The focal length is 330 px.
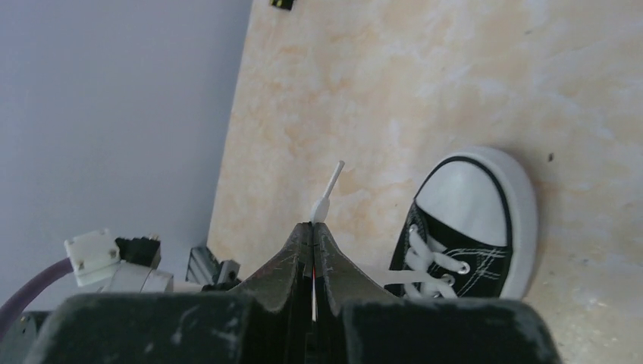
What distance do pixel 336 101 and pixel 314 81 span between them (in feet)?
0.177

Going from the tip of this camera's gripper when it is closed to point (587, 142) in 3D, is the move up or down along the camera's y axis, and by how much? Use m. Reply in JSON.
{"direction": "up", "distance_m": 0.045}

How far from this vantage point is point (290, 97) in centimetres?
44.4

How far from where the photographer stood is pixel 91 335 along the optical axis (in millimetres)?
31

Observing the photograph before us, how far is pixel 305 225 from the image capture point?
138 mm

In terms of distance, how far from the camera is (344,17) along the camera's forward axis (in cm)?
36.9

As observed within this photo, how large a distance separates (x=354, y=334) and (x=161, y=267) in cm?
73.9

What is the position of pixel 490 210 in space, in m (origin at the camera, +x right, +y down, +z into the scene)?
(0.106, 0.017, 0.205)

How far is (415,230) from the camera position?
0.238m

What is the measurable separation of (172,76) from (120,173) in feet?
0.632

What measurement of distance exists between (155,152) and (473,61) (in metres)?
0.540

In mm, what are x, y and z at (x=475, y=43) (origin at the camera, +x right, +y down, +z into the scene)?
(120, -109, 252)

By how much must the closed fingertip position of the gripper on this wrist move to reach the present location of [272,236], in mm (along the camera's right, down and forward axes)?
(-65, 54, 314)

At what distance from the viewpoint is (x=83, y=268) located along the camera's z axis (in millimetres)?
142

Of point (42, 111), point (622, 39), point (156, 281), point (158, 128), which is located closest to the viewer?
point (156, 281)

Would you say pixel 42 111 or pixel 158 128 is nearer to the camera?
pixel 42 111

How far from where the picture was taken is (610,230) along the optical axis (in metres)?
0.187

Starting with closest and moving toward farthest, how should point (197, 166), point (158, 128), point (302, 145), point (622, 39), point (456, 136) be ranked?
point (622, 39) < point (456, 136) < point (302, 145) < point (158, 128) < point (197, 166)

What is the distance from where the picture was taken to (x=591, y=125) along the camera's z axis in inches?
7.72

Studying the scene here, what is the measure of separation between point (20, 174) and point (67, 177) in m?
0.055

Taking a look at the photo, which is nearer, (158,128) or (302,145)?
(302,145)

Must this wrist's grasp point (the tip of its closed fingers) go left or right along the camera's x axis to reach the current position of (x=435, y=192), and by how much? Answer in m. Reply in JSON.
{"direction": "right", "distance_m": 0.084}

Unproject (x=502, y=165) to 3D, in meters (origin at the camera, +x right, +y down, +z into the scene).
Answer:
(0.113, -0.012, 0.204)

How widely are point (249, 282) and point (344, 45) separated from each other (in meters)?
0.341

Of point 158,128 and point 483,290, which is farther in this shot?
point 158,128

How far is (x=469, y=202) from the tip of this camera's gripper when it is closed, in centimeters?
11.9

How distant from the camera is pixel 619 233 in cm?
18.4
